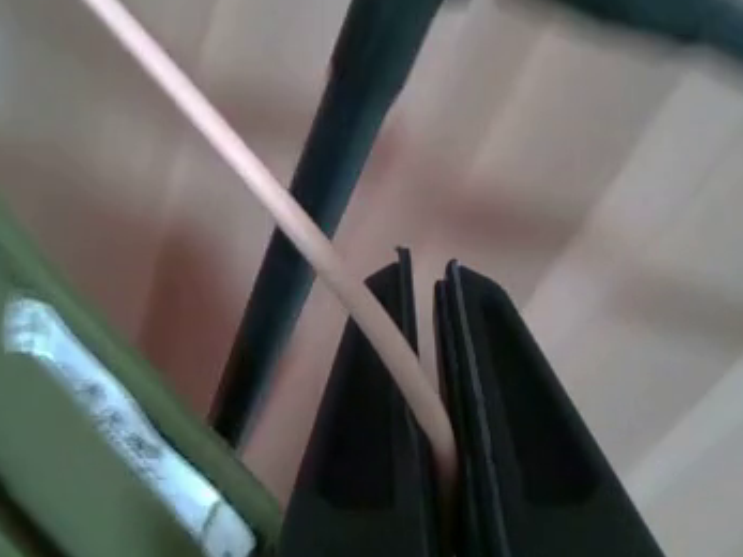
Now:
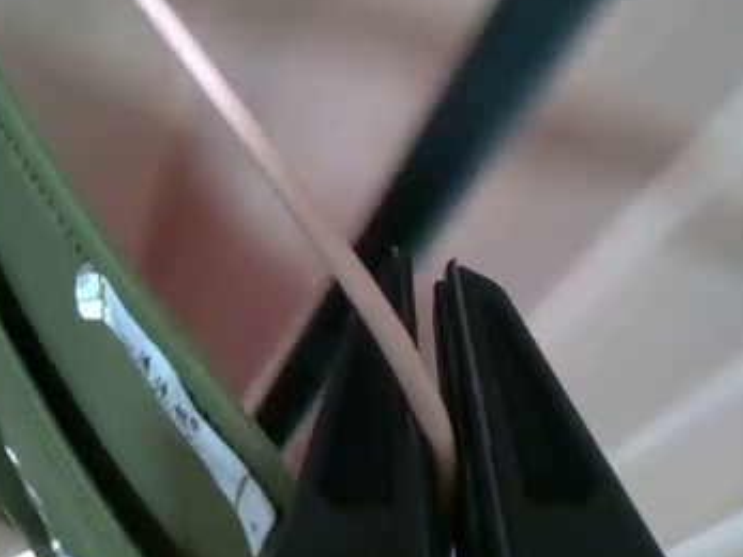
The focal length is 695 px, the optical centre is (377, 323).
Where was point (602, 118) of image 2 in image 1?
[515, 199]
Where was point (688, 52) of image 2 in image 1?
[576, 141]
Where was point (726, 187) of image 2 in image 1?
[638, 255]
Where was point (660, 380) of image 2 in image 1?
[620, 442]
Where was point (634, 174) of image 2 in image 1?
[554, 246]
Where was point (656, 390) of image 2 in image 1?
[618, 453]
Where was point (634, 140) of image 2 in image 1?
[547, 216]
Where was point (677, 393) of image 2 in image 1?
[639, 455]
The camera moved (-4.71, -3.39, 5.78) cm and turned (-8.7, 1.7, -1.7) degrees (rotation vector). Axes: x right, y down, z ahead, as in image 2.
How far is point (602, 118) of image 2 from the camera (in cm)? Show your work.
Match in image 1: (515, 199)
Lens distortion: small
Corrected for the turn = (515, 199) rotated by (8.7, -1.7, 1.7) degrees = (504, 91)
Shift in x = 504 - 602 = -98 px
Pixels from centre = 504 - 377 = 127 px
Depth = (focal length · move right - pixels from centre · move ahead) / shift = (695 · (-4.71) - 127 · 5.78) / (-98) = (-3273.45 - 734.06) / (-98) = -4007.51 / (-98) = 40.9 cm
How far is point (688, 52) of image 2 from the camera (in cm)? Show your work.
Match in image 1: (576, 141)
Lens distortion: small
Corrected for the turn = (576, 141) rotated by (8.7, -1.7, 1.7) degrees = (571, 31)
Shift in x = 571 - 688 = -117 px
Pixels from centre = 571 - 377 = 194 px
Depth = (focal length · move right - pixels from centre · move ahead) / shift = (695 · (-4.71) - 194 · 5.78) / (-117) = (-3273.45 - 1121.32) / (-117) = -4394.77 / (-117) = 37.6 cm
